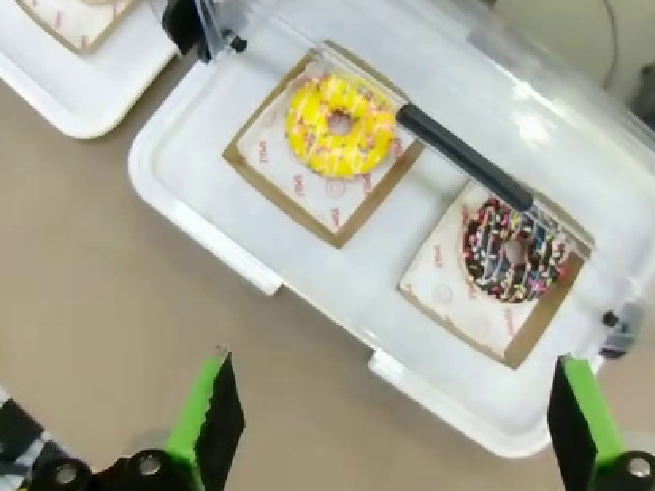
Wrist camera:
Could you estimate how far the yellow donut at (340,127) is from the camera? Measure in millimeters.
494 millimeters

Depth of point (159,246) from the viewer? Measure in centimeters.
50.3 centimeters

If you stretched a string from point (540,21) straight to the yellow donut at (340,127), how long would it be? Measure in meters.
1.280 meters

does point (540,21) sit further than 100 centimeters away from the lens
yes

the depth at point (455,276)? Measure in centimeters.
49.4 centimeters

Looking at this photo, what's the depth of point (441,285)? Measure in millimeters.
492 millimeters

